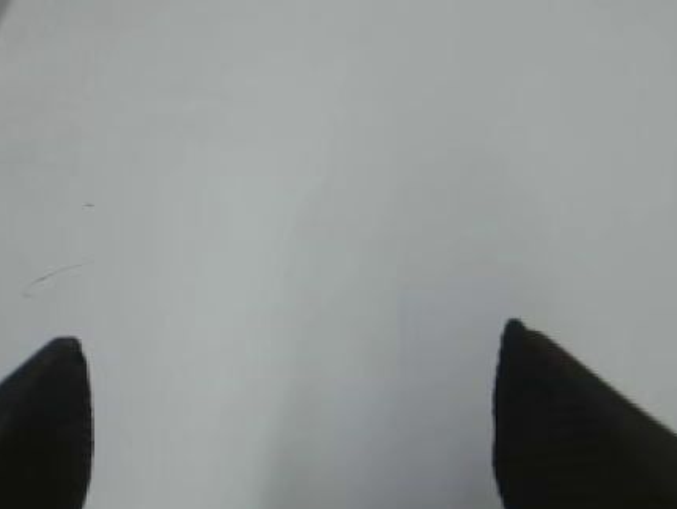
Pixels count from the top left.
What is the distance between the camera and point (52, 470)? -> Roughly 102 mm
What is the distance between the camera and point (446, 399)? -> Roughly 336 mm
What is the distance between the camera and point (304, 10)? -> Roughly 468 mm
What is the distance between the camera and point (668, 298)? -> Roughly 362 mm
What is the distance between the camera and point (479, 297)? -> Roughly 362 mm
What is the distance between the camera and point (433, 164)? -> Roughly 403 mm
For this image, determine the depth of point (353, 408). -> Roughly 333 mm
